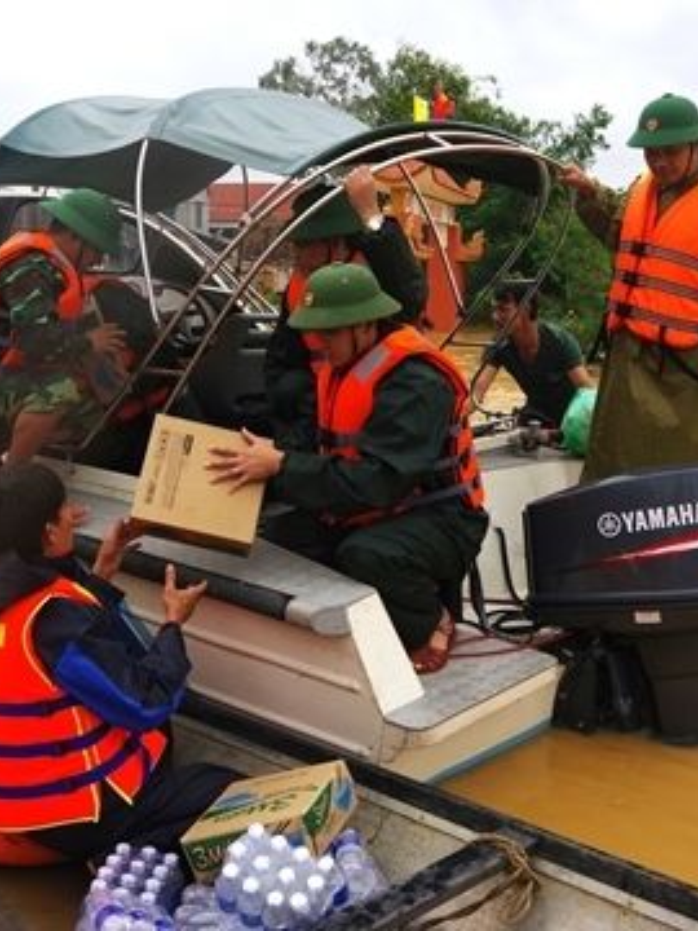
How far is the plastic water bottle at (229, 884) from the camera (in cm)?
254.7
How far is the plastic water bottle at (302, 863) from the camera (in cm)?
258.8
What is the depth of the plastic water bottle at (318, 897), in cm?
254.9
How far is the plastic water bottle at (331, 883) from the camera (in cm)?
262.9
